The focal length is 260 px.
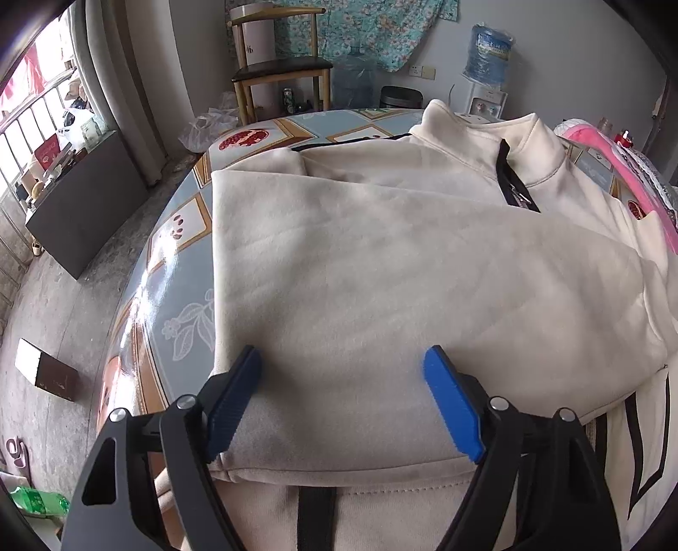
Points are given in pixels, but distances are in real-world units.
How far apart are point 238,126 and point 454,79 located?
1.353m

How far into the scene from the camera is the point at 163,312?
0.139 metres

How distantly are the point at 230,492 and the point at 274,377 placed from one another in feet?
0.214

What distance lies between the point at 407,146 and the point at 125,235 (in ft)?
3.992

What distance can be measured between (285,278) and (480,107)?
1.697 m

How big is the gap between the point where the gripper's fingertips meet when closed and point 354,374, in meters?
0.023

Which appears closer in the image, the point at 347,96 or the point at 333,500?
the point at 333,500

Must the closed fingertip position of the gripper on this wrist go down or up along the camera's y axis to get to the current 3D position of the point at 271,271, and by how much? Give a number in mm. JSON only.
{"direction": "up", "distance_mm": 41}

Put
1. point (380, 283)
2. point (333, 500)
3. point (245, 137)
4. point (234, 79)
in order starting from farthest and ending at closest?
point (234, 79) → point (245, 137) → point (380, 283) → point (333, 500)

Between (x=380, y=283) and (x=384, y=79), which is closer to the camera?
(x=380, y=283)

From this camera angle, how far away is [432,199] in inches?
6.36

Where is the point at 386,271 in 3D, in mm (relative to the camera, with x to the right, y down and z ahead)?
(25, -7, 138)

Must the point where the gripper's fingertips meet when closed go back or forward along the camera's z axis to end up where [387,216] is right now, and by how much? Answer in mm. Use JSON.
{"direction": "forward", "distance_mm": 26}

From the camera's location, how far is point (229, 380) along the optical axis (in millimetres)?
84

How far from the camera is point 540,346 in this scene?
0.365ft

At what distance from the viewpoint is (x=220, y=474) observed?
84mm

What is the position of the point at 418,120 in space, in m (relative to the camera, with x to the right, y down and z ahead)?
(0.113, -0.233, 0.303)

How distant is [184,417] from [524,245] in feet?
0.683

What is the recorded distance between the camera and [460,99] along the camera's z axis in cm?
119.0

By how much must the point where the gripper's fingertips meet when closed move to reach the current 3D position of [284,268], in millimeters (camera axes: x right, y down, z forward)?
(-28, -43, 5)

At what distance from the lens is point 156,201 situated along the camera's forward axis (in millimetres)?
960

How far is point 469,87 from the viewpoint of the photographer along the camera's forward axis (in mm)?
1065

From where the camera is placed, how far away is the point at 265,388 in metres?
0.106

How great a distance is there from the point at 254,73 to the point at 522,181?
3.627 ft

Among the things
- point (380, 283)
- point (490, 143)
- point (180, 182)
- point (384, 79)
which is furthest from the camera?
point (384, 79)

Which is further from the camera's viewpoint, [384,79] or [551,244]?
[384,79]

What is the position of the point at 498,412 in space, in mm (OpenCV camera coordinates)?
(51, 41, 64)
